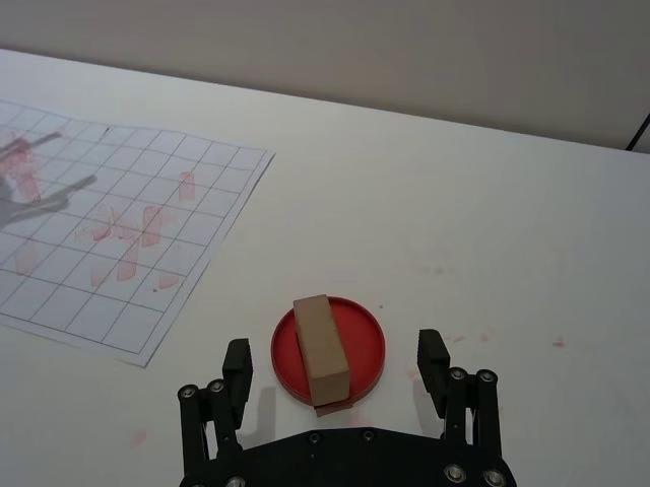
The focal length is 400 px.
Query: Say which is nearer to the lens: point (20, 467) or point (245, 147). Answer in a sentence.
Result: Point (20, 467) is in front.
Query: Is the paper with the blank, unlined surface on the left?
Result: The paper is on the left, but it is marked with a grid of lines rather than blank.
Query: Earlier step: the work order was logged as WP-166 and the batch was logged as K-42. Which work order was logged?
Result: The work order logged was WP-166.
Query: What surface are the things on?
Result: A white tabletop.
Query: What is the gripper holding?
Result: The gripper isn't holding anything; its jaws are open.
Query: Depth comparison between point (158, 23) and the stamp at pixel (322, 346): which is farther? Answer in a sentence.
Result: My answer is point (158, 23).
